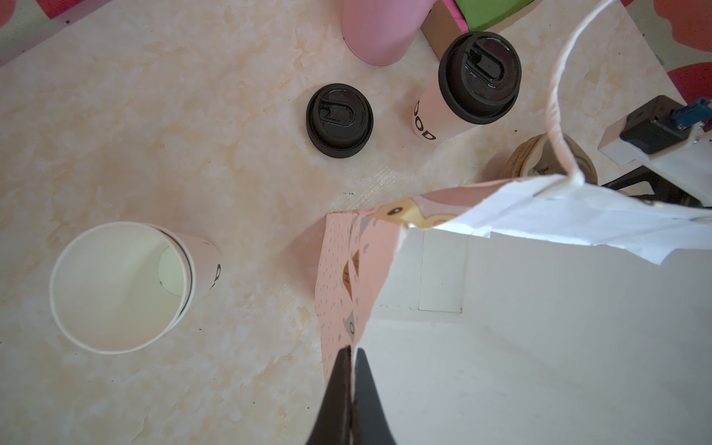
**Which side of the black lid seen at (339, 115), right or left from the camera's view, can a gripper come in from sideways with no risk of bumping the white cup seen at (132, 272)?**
right

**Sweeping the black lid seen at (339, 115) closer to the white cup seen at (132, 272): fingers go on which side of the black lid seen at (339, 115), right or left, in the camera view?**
right

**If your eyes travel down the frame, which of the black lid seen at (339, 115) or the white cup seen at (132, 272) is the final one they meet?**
the white cup

